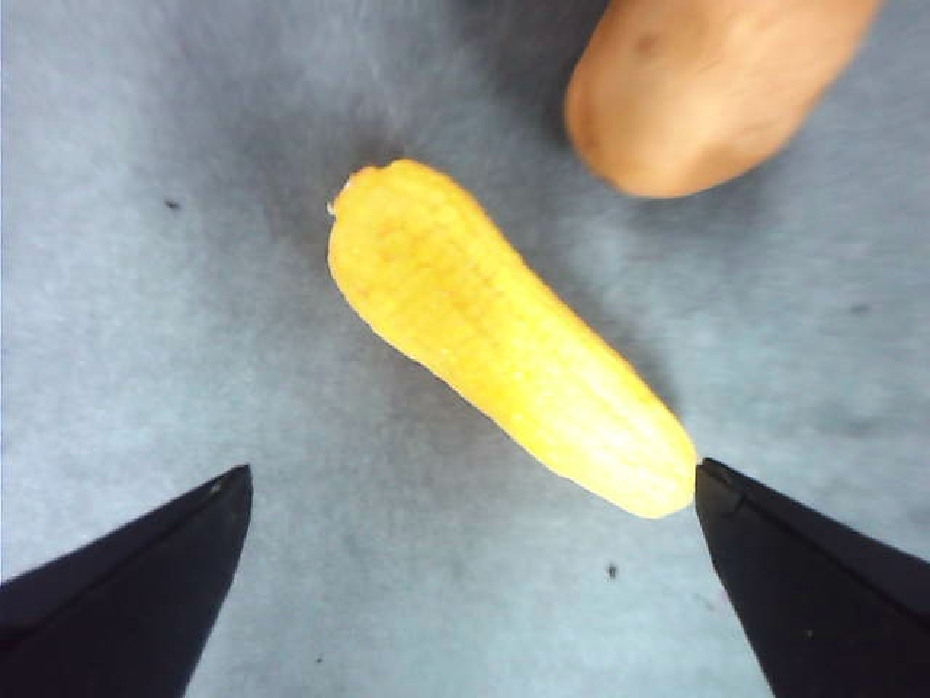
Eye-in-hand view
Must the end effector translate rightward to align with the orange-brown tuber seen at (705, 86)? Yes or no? Yes.
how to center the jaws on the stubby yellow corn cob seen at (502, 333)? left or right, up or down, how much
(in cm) Right 0.7cm, up 1.6cm.
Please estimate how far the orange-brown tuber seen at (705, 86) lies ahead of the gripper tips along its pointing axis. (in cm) 5.0cm.
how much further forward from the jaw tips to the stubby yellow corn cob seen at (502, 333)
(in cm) 4.6cm.
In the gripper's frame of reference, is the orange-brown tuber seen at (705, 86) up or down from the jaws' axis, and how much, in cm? Up 7.5cm.
